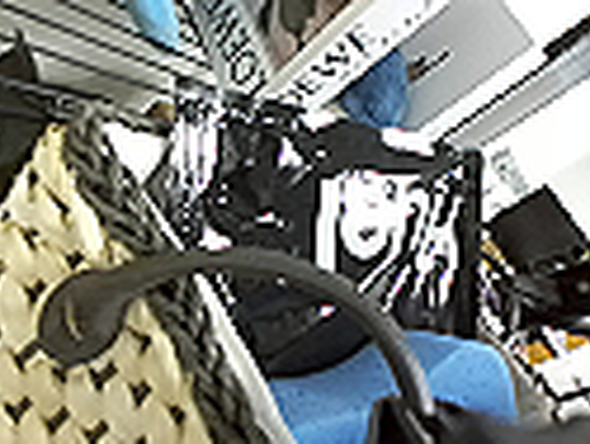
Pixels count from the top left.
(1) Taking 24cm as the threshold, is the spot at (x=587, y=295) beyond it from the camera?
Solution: Yep
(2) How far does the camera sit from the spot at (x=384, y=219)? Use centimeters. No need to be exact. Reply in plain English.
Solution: The camera is separated from the spot at (x=384, y=219) by 32cm.
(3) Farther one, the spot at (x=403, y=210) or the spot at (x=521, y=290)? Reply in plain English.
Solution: Of the two, the spot at (x=403, y=210) and the spot at (x=521, y=290), the farther is the spot at (x=521, y=290).
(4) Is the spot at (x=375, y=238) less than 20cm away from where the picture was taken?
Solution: Nope
